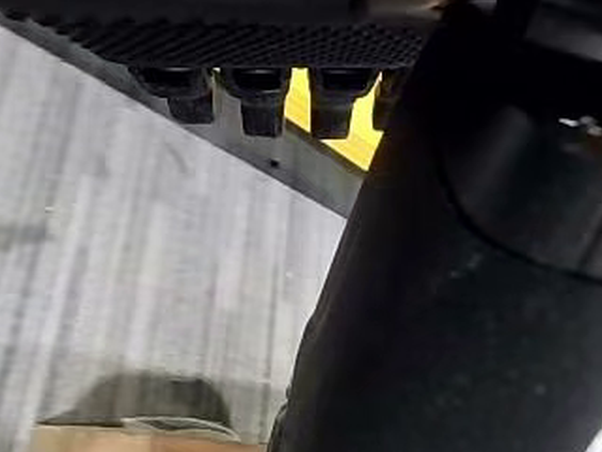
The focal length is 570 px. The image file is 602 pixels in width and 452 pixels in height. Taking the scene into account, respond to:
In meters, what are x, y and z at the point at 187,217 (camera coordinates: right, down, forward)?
(-0.130, -0.011, 0.649)

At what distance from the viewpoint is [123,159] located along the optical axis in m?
0.60

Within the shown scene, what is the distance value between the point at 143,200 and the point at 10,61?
184 mm

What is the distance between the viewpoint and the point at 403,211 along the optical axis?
69 millimetres

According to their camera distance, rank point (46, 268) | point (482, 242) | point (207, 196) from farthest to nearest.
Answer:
point (207, 196) → point (46, 268) → point (482, 242)

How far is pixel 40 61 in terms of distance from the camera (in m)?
0.55

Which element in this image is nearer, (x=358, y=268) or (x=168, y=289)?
(x=358, y=268)

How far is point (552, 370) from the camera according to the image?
0.230ft

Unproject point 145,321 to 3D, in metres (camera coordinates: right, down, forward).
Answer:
(-0.156, 0.093, 0.587)

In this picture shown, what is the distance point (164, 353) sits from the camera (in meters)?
0.60

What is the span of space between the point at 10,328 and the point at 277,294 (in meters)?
0.33

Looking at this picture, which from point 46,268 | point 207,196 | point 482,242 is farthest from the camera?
point 207,196

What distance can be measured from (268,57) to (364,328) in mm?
43

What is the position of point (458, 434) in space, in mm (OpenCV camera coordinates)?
(20, 27, 77)

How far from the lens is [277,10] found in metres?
0.06

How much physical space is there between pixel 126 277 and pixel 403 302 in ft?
1.78

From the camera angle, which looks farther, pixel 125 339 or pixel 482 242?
pixel 125 339

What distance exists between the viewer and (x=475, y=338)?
7.0cm

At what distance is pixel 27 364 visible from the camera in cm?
49.9

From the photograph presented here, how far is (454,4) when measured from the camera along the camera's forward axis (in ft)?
0.20

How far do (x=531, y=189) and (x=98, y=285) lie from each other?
0.55 m

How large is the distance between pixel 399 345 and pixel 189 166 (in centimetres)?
61.4
